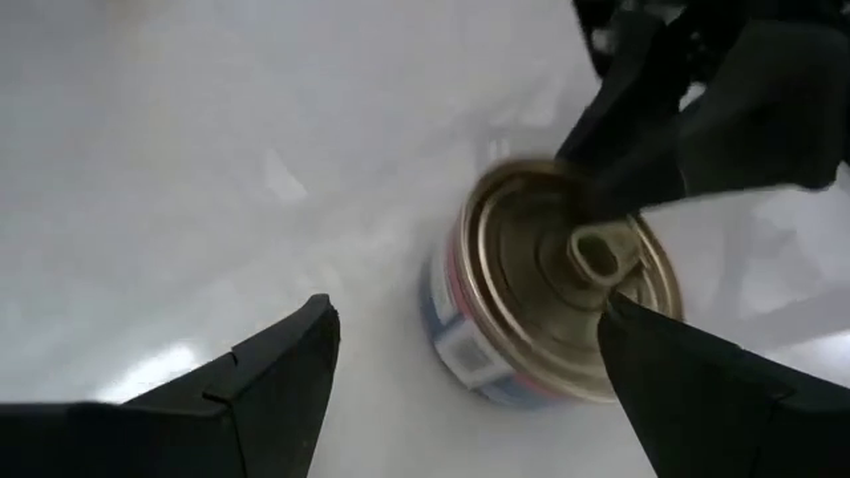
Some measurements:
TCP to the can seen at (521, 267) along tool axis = 37 mm
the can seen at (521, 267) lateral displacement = right 21 mm
